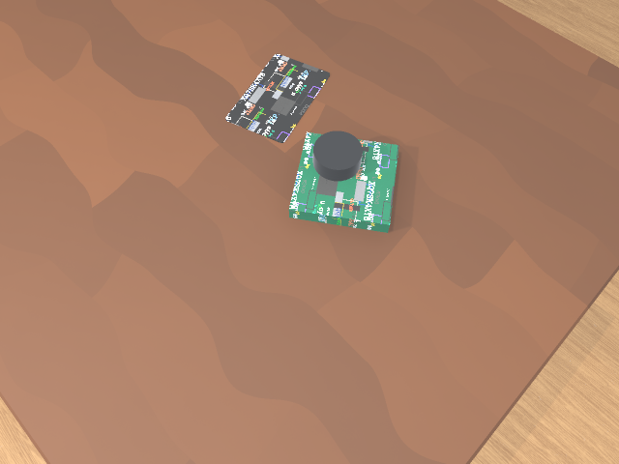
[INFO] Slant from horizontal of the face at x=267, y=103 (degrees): 0°
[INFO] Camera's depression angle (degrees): 61°
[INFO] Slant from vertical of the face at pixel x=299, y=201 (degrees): 90°
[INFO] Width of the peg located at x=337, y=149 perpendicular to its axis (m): 0.04 m
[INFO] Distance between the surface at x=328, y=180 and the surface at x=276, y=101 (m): 0.10 m
